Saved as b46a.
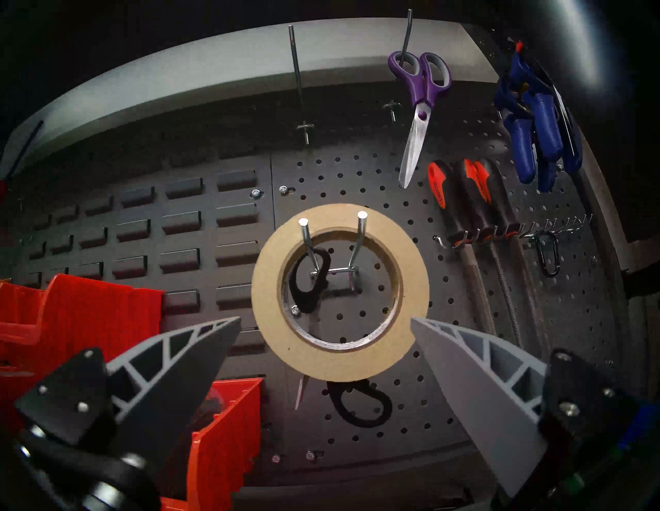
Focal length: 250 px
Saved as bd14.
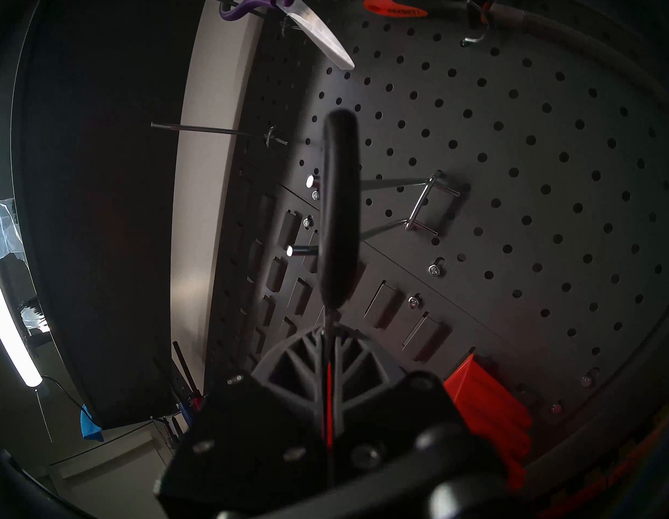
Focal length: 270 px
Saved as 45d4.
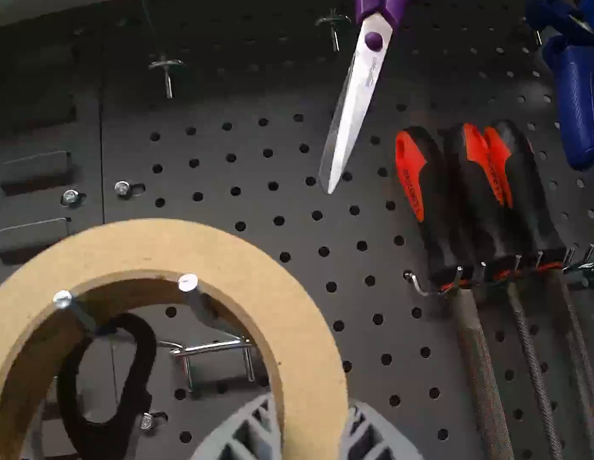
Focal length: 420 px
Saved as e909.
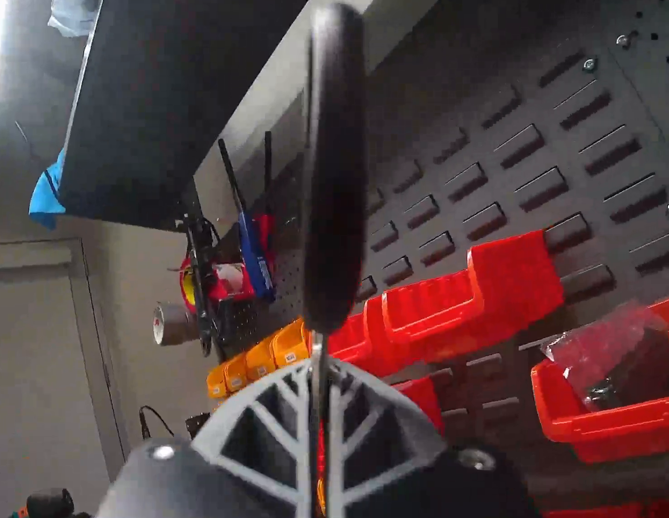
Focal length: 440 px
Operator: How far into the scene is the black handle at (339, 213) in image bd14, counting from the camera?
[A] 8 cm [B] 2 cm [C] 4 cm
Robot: A
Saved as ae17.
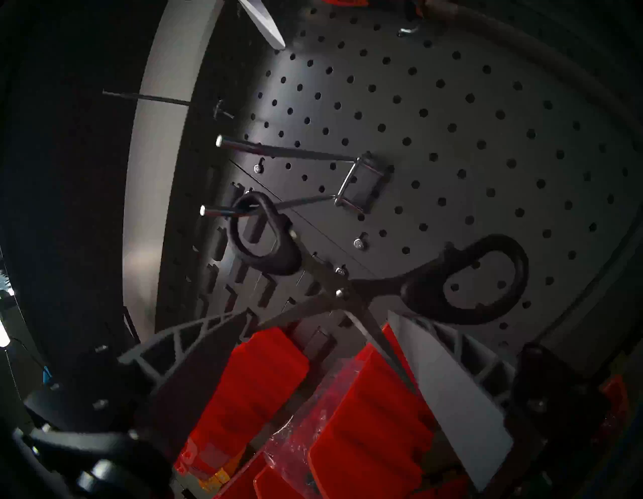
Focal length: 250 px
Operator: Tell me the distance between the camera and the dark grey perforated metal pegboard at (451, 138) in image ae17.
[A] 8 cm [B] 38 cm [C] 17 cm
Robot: C
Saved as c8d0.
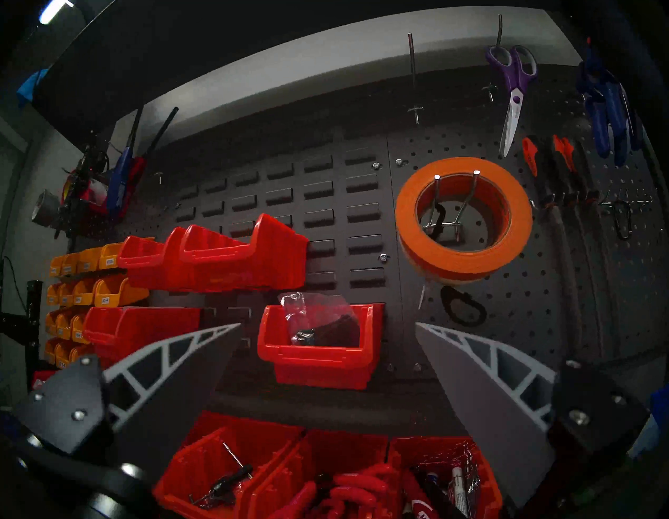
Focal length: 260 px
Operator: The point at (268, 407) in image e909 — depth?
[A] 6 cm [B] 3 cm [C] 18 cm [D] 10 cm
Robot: D
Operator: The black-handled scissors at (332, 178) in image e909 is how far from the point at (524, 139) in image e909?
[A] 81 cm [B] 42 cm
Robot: B
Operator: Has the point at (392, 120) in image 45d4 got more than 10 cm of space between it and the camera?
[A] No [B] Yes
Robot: B
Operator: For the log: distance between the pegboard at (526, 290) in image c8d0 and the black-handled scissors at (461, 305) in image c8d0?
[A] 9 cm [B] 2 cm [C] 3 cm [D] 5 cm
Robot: A
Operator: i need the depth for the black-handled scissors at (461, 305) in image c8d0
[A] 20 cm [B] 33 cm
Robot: B
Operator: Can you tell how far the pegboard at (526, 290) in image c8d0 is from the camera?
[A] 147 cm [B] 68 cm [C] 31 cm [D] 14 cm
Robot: C
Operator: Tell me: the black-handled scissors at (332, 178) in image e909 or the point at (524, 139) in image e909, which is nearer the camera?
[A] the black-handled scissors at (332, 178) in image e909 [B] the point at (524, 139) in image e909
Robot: A
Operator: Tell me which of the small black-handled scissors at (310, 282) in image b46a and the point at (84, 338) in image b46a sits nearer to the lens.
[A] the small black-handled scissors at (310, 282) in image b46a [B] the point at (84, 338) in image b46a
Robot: B
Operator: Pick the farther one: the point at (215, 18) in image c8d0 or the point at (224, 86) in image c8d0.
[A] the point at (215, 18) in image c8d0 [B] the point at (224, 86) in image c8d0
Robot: B
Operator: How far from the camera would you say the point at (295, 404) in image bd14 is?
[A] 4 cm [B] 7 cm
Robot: B
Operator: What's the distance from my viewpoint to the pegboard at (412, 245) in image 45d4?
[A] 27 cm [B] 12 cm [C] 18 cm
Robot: A
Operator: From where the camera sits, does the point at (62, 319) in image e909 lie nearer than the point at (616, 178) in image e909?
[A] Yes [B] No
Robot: B
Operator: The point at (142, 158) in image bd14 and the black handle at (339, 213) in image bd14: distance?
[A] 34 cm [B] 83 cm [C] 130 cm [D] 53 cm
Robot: D
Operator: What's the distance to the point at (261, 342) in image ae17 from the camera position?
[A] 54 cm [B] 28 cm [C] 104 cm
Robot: B
